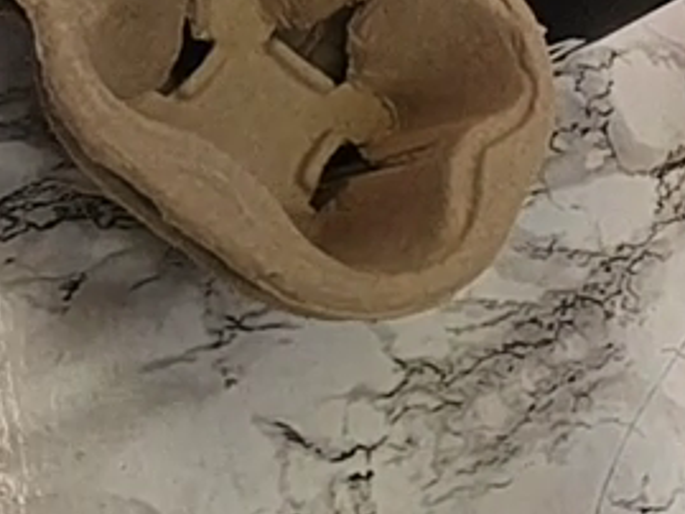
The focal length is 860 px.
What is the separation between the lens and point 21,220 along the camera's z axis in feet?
0.635

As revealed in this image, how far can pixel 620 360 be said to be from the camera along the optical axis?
0.878ft

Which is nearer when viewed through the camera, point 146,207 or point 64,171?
point 146,207

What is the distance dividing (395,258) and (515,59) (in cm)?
6.1

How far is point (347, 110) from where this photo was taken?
0.219 m

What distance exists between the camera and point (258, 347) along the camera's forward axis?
0.211 m

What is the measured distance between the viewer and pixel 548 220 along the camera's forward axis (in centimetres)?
27.2

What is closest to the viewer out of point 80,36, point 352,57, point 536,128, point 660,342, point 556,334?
point 80,36

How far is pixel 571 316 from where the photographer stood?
263mm

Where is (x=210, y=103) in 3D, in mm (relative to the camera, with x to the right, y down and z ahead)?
(-32, -37, 203)

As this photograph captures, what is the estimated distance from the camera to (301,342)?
217 mm

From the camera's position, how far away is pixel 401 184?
18.8 cm

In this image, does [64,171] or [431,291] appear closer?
[431,291]

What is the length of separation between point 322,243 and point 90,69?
0.239 feet

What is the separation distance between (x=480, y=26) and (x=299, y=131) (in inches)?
2.00

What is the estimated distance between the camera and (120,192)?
15.8cm

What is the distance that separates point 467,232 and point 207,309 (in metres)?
0.071

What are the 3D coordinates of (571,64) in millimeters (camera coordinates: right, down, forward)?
(83, -72, 304)

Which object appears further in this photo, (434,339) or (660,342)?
(660,342)

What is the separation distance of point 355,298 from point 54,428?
0.077 m

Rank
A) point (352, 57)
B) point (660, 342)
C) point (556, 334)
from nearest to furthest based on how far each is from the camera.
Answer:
point (352, 57) → point (556, 334) → point (660, 342)

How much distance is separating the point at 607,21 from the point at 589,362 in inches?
4.20

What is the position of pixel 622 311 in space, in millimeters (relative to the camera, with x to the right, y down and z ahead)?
(93, 18, 274)
